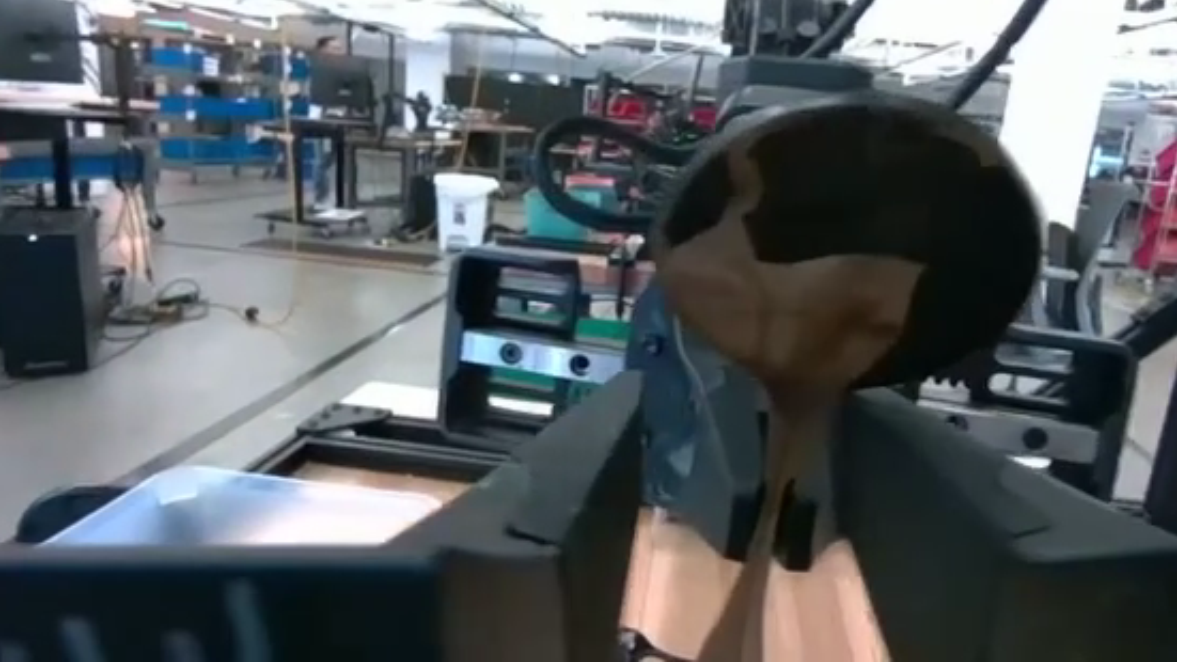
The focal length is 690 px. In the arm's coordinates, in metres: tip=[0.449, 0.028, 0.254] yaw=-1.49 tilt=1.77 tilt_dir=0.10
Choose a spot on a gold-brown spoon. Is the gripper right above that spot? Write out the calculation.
Gold-brown spoon: pixel (857, 233)
Going straight down, the gripper lands at: (729, 508)
Error right in the picture ≈ 0.010 m
Error up in the picture ≈ -0.017 m, ignoring height (the point only appears above the landing spot because of the viewpoint)
Picture right, in the arm's axes = (cos(yaw), sin(yaw)) = (cos(-1.49), sin(-1.49)) = (0.081, -0.997)
Picture up, in the arm's axes = (-sin(yaw), cos(yaw)) = (0.997, 0.081)
Move = error right × picture right + error up × picture up = 0.010 × (0.081, -0.997) + (-0.017) × (0.997, 0.081) = (-0.016, -0.011) m
Goal = tip + move = (0.449, 0.028) + (-0.016, -0.011) = (0.433, 0.017) m
Distance to move = √((-0.016)² + (-0.011)²) = 0.019 m
Lined up (within 0.02 m)? 0.019 < 0.02, so yes
